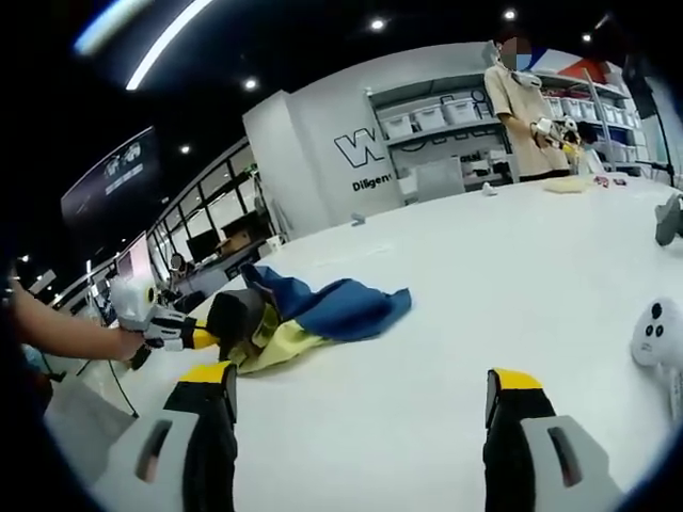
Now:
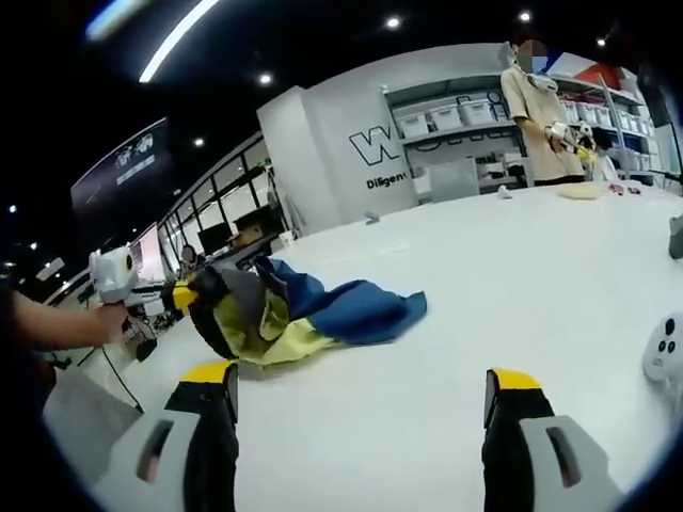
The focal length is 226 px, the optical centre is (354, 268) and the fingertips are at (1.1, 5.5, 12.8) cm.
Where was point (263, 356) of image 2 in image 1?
[255, 362]
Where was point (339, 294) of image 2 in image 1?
[326, 294]
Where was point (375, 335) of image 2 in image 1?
[361, 331]
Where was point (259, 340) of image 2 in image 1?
[252, 347]
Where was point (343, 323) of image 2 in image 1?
[330, 321]
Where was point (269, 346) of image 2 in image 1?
[261, 351]
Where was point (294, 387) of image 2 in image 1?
[286, 386]
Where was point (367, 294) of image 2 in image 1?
[352, 293]
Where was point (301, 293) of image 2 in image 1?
[288, 296]
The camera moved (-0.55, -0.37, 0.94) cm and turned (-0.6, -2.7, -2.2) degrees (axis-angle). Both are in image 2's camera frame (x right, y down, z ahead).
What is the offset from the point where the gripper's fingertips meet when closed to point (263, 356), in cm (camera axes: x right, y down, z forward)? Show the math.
Same point in image 1: (255, 362)
Lens distortion: too large to triangulate
Depth by eye ≈ 26.2 cm
Right of the camera ≈ -12.0 cm
Down from the camera ≈ 11.6 cm
Offset = (right, down, depth) - fingertips = (-12.0, 11.6, 26.2) - (1.1, 5.5, 12.8) = (-13.1, 6.1, 13.4) cm
Between the fingers? no
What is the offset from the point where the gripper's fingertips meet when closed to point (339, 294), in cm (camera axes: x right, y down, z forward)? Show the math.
Same point in image 1: (326, 294)
Lens distortion: small
With the camera's turn undone = (326, 294) rotated by (0.6, 2.7, 2.2) degrees = (336, 291)
Parallax in x = 336 - 339 = -3 px, too small to triangulate
Depth by eye ≈ 30.2 cm
Right of the camera = (x - centre x) · depth / focal length = (339 - 354) · 30.2 / 226 = -2.0 cm
Down from the camera = (y - centre y) · depth / focal length = (294 - 268) · 30.2 / 226 = 3.5 cm
Offset = (right, down, depth) - fingertips = (-2.0, 3.5, 30.2) - (1.1, 5.5, 12.8) = (-3.1, -2.0, 17.4) cm
Between the fingers? no
